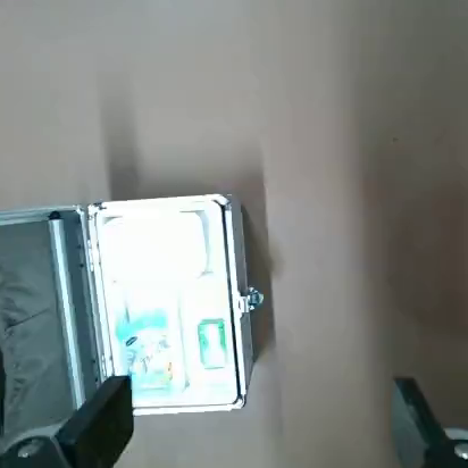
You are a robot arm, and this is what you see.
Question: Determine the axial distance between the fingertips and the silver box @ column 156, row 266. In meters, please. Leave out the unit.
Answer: 0.350

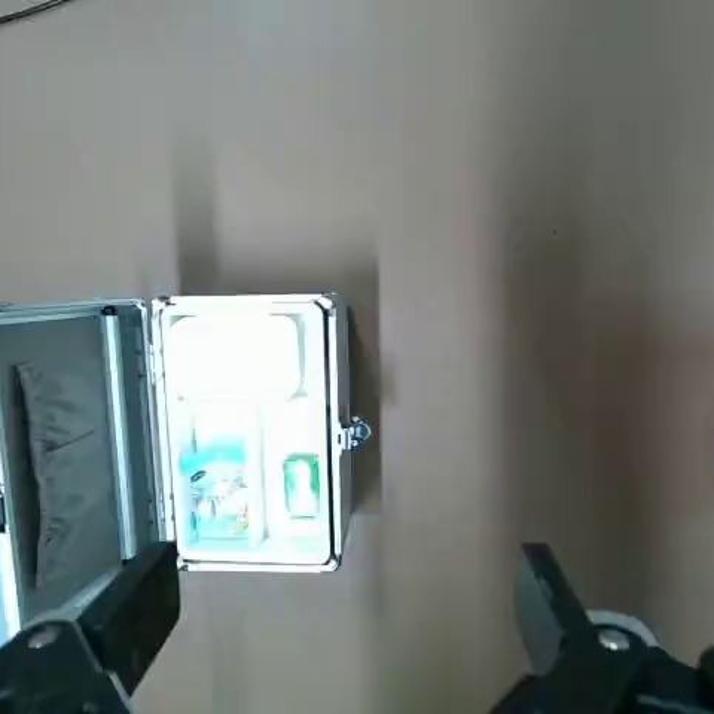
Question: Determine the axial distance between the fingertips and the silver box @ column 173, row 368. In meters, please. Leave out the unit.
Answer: 0.357

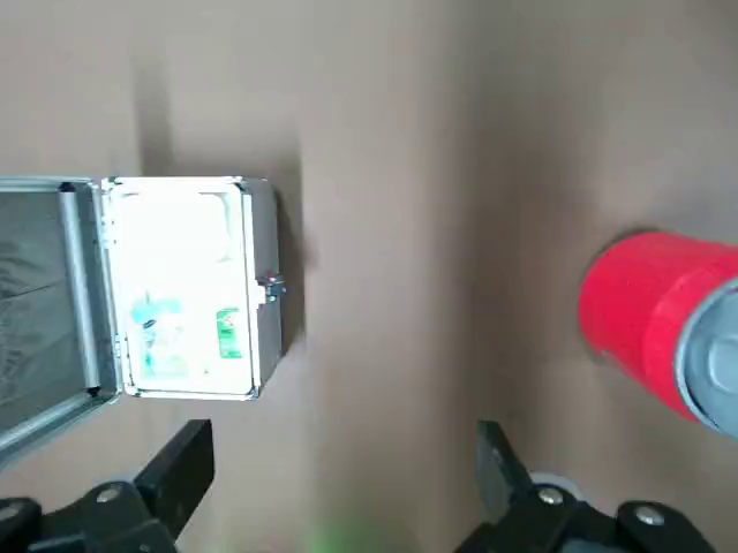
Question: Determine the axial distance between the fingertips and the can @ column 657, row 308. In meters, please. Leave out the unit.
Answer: 0.276

